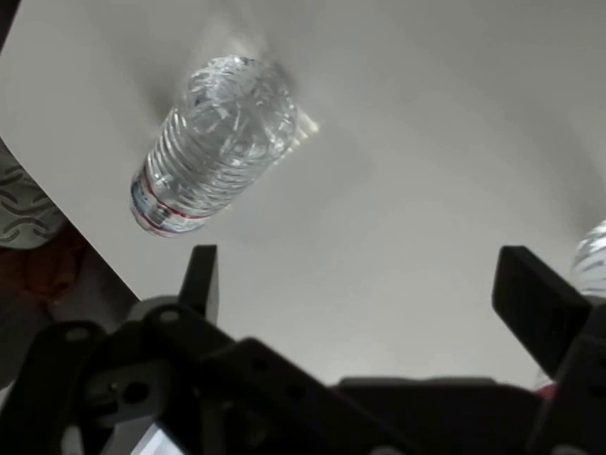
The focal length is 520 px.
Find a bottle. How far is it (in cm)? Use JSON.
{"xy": [226, 132], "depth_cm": 27.2}
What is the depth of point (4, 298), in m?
1.455
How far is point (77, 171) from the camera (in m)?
0.552
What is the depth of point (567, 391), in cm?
8.4
